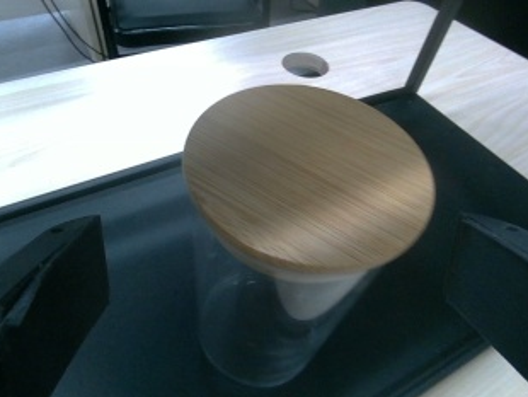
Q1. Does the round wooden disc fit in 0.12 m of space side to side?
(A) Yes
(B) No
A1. A

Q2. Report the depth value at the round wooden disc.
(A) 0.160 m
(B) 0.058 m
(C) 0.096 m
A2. C

